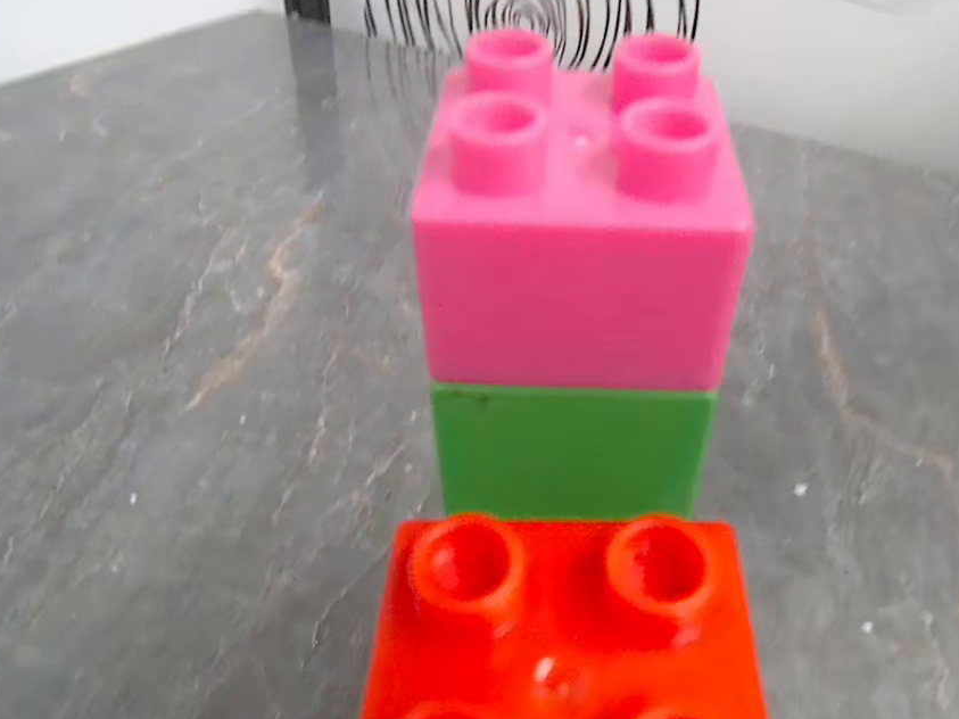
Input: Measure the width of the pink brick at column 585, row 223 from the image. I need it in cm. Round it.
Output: 3 centimetres
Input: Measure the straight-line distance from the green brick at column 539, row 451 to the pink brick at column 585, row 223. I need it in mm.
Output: 26 millimetres
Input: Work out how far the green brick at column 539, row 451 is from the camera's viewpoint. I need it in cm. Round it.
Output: 9 centimetres
